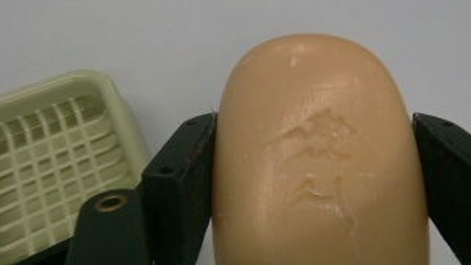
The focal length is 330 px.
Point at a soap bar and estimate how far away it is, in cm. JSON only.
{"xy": [321, 219], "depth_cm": 7.3}
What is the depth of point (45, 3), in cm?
25.3
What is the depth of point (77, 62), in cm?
22.7
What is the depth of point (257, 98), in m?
0.087
